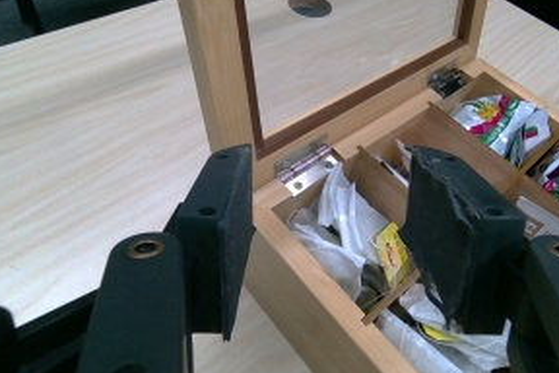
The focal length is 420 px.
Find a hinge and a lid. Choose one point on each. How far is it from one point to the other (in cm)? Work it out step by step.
Hinge: at (309, 164), depth ≈ 23.0 cm
Lid: at (323, 33), depth ≈ 21.5 cm
Difference across the image ≈ 6.7 cm
Depth difference = 23.0 - 21.5 = 1.5 cm
Total distance = √(difference across the image² + depth difference²) = √(6.7² + 1.5²) = 6.9 cm
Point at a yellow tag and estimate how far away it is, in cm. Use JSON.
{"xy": [394, 259], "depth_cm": 21.9}
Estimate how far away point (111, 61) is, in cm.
36.5
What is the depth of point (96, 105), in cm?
33.1
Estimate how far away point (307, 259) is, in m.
0.193
